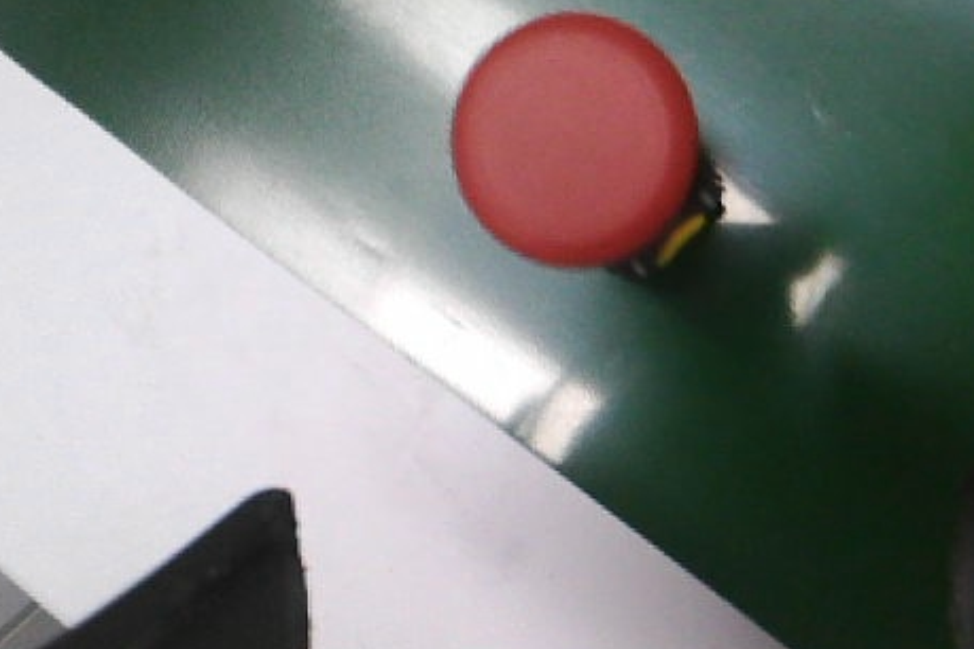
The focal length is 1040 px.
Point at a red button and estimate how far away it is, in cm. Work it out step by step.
Position in the image: (576, 141)
Endpoints: (576, 13), (576, 266)
Size in pixels = 266 - 13 = 253 px
True size ≈ 3.4 cm
Depth = focal length * true size / size in pixels = 1040 * 3.4 / 253 = 14.0 cm
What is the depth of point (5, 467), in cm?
32.4
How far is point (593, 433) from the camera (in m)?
0.231
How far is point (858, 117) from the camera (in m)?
0.223
